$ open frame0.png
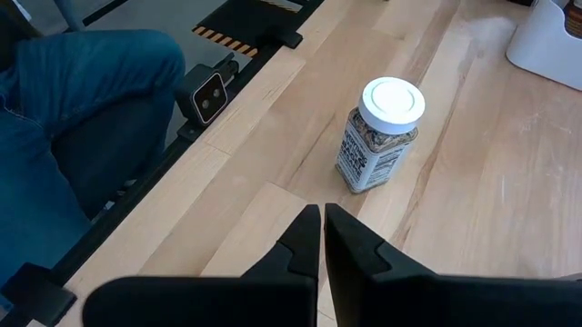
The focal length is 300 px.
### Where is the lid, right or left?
Right

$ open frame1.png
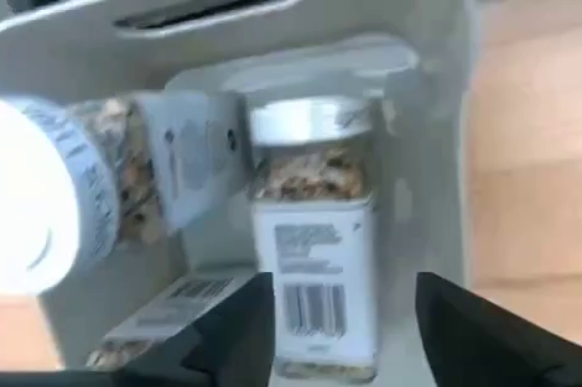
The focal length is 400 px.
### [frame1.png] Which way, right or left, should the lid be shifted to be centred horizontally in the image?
Right

